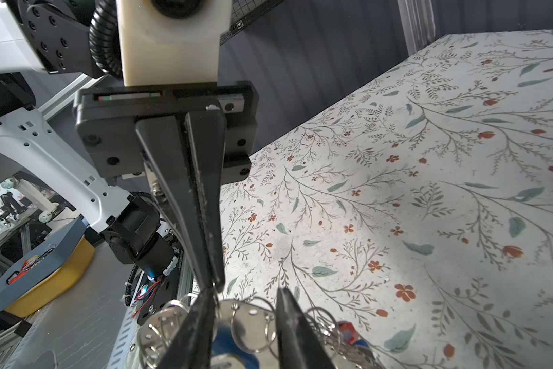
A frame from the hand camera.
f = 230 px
Distance from the fingertips to the blue tag at <231, 355>: 0.024 m.
